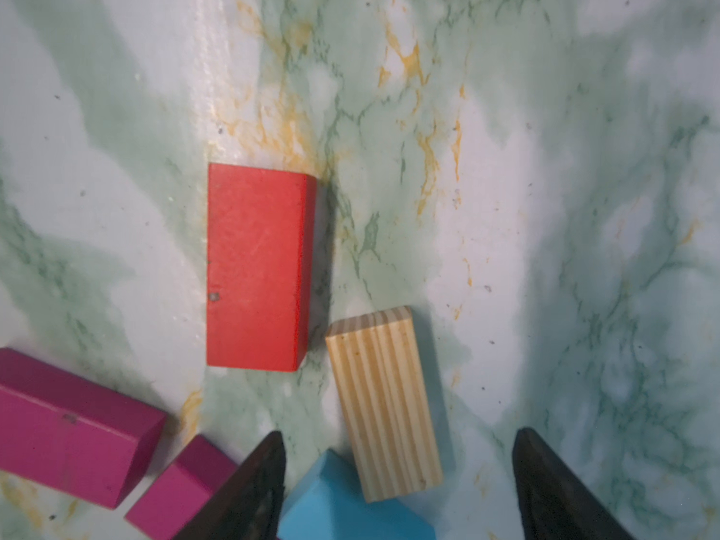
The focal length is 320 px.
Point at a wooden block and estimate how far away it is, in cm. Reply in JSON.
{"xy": [371, 341], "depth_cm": 10.8}
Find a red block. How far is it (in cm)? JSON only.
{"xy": [262, 203], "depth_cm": 9.7}
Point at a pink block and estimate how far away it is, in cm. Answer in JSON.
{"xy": [24, 418], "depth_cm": 10.3}
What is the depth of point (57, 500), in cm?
12.5
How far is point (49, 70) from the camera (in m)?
0.101
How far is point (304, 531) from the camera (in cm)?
11.6
